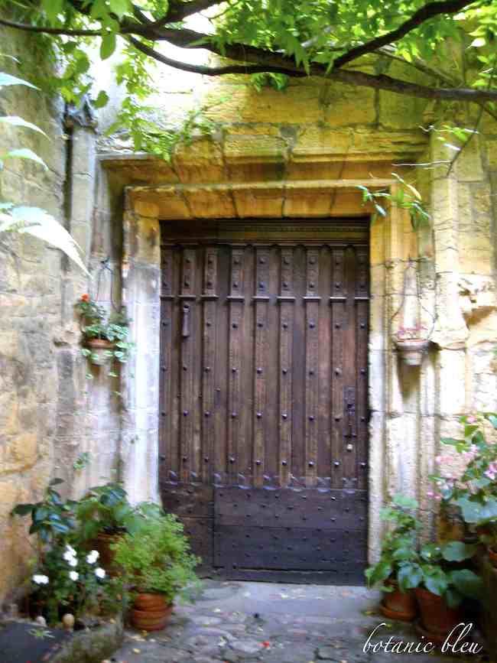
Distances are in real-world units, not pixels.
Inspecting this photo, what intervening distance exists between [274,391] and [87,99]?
186 centimetres

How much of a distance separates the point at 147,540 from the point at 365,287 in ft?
5.82

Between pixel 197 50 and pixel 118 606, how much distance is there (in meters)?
2.83

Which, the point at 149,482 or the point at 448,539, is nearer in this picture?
the point at 448,539

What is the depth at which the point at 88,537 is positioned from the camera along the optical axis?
256 centimetres

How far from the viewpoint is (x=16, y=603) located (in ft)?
7.82

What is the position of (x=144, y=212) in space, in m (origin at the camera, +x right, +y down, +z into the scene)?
(-0.60, -0.68, 3.23)

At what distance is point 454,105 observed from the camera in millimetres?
2869

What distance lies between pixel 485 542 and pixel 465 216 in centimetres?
155

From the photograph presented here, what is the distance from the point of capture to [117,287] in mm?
3146

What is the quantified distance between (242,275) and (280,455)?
1.06 meters

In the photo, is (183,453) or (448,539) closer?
(448,539)

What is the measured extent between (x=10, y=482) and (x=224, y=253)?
1.69 meters

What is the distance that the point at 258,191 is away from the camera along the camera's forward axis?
3121 millimetres

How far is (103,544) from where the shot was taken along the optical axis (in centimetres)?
271

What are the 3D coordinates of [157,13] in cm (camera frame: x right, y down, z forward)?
(-41, -143, 254)

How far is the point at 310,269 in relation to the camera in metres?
3.27

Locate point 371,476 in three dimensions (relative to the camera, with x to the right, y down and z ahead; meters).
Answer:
(0.66, 0.79, 3.06)

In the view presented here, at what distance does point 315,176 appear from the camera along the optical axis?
10.2 feet

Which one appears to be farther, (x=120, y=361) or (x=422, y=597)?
(x=120, y=361)

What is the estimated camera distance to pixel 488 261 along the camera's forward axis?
2826 mm
